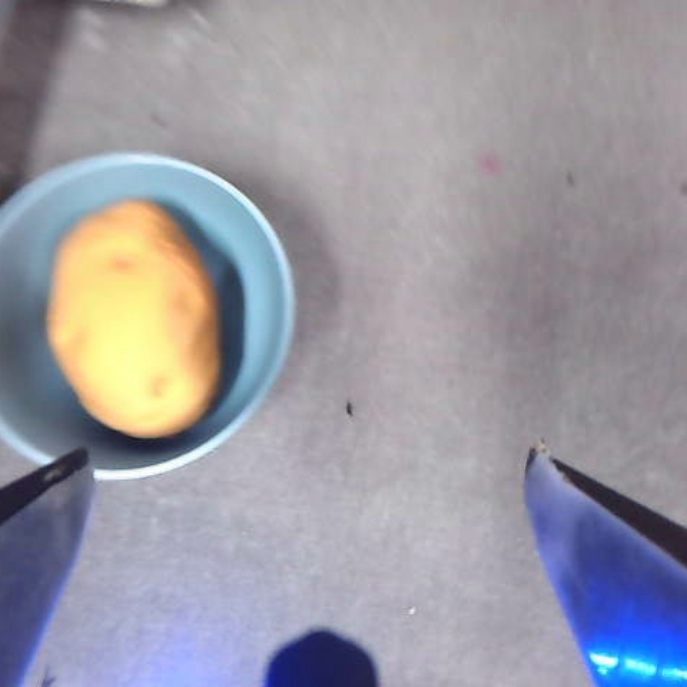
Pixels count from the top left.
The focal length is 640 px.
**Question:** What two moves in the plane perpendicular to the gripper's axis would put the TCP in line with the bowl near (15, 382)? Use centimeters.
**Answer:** 11.2 cm to the left, then 3.2 cm down

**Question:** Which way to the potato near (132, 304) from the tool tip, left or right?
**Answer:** left

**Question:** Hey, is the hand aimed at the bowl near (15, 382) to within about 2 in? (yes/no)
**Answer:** no

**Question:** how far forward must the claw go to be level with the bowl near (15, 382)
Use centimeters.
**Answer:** 10.9 cm

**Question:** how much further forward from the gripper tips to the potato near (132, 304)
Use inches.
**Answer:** 4.4 in

